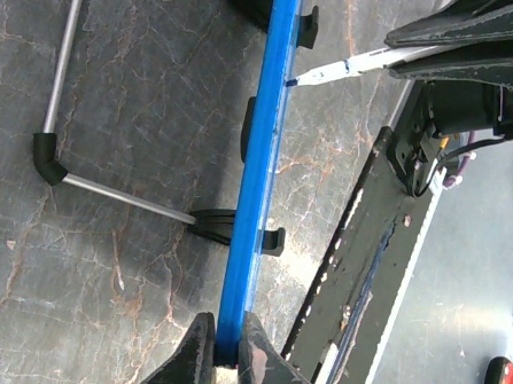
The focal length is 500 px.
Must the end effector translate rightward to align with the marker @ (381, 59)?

yes

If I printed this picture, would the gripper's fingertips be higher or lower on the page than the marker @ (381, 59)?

lower

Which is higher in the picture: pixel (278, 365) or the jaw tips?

the jaw tips

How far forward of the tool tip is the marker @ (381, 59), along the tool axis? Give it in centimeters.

approximately 15.7 centimeters

